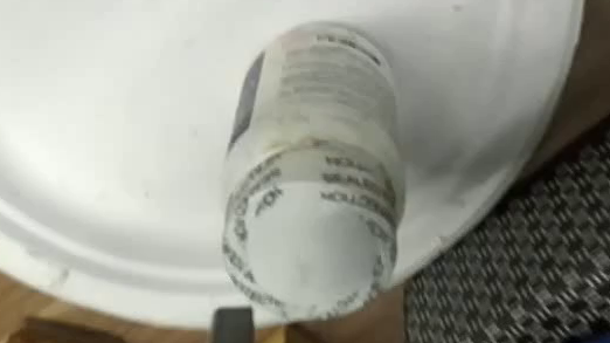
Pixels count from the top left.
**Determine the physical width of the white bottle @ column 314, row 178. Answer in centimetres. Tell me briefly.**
Edge to edge, the white bottle @ column 314, row 178 spans 4.1 centimetres.

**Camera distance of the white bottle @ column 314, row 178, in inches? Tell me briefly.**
The white bottle @ column 314, row 178 has a depth from the camera of 7.3 inches.

